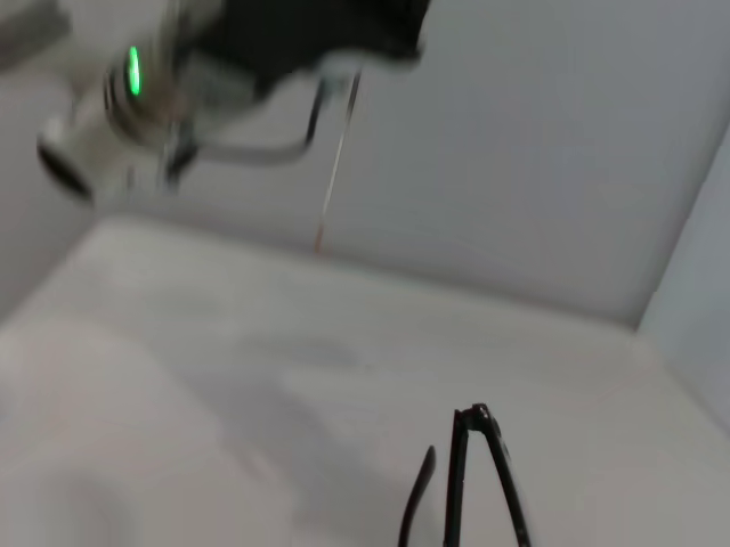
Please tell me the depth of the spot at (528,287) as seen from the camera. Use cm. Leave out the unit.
65.9

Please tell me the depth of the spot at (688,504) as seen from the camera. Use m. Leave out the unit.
0.451

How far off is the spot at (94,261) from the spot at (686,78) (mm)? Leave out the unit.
493

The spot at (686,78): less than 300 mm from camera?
no

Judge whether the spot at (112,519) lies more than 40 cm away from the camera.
no

